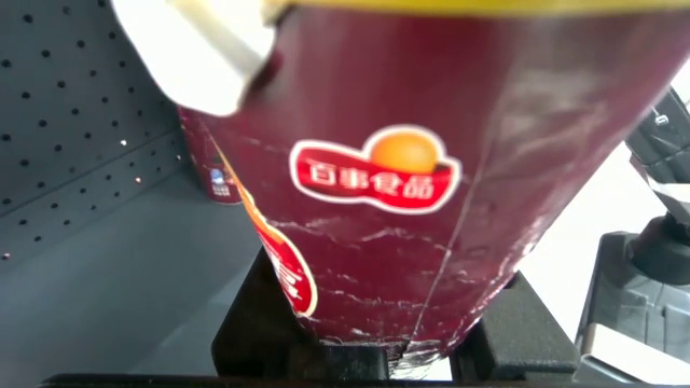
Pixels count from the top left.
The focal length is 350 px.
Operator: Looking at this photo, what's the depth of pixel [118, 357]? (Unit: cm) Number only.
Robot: 26
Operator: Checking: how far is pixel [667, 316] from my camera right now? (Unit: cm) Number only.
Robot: 45
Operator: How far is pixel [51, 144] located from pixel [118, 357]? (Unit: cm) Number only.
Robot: 18
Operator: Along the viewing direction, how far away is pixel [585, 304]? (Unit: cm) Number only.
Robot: 46
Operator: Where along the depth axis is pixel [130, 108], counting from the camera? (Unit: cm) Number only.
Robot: 33
